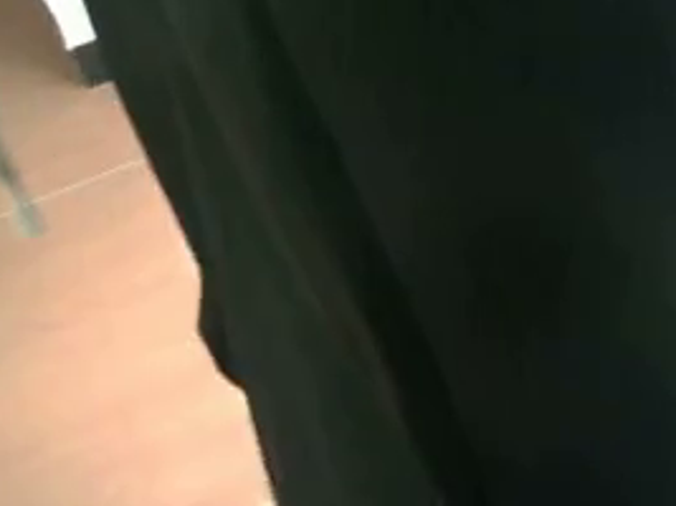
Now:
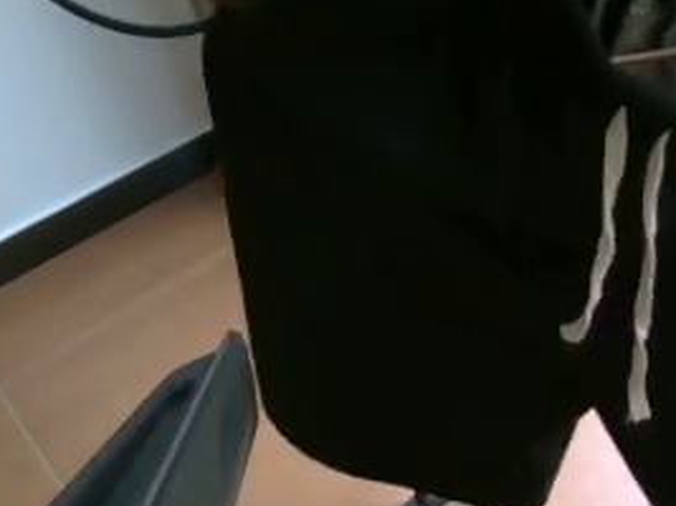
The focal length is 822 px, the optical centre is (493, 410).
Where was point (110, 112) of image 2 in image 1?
out of view
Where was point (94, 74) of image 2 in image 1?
out of view
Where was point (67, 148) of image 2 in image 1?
out of view
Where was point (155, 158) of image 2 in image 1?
out of view
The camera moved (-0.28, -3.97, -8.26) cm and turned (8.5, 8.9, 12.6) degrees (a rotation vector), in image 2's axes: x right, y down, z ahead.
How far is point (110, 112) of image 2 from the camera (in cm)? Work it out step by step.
In image 1: out of view, so can't triangulate
Depth ≈ 175.1 cm
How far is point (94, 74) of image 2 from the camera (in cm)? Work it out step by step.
In image 1: out of view, so can't triangulate
Depth ≈ 167.8 cm
